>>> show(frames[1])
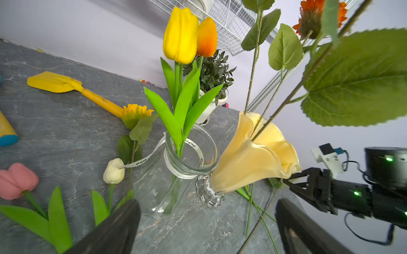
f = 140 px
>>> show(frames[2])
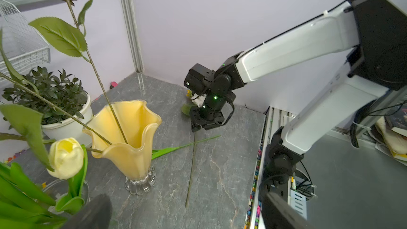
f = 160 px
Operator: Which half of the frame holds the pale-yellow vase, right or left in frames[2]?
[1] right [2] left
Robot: 2
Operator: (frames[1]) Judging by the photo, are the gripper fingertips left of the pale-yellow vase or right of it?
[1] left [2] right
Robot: 1
